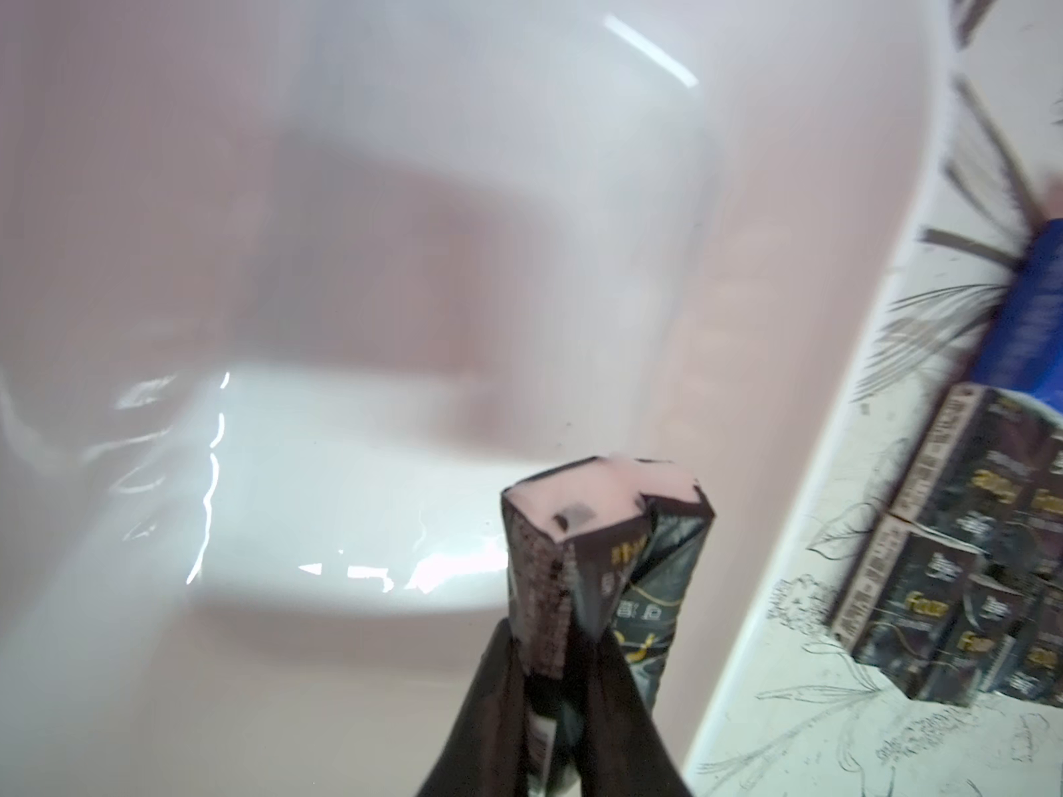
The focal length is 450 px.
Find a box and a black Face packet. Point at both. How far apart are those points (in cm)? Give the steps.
Box: pixel (1057, 350), depth ≈ 18.1 cm
Black Face packet: pixel (995, 604), depth ≈ 21.4 cm
Gap across the image ≈ 11.2 cm
Depth gap = 21.4 - 18.1 = 3.3 cm
Distance = √(gap across the image² + depth gap²) = √(11.2² + 3.3²) = 11.7 cm
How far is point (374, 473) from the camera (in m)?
0.145
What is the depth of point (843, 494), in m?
0.204
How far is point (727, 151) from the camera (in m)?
0.151
